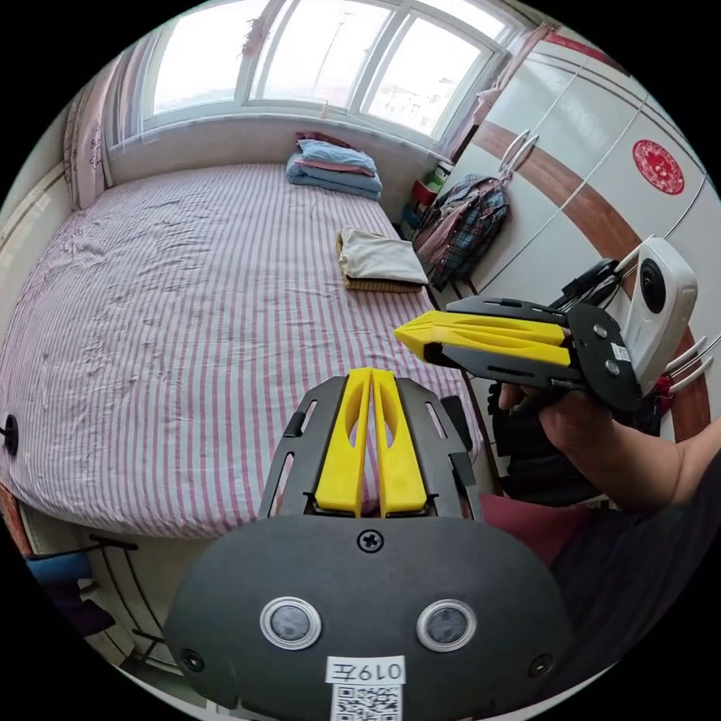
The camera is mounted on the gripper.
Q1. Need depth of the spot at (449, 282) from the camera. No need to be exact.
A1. 67 inches

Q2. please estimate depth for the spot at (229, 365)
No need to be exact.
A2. 24 inches

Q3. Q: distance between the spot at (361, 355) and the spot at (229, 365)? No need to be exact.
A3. 17 inches

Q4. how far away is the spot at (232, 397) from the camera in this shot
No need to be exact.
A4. 23 inches

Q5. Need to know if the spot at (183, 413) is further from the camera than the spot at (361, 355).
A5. no

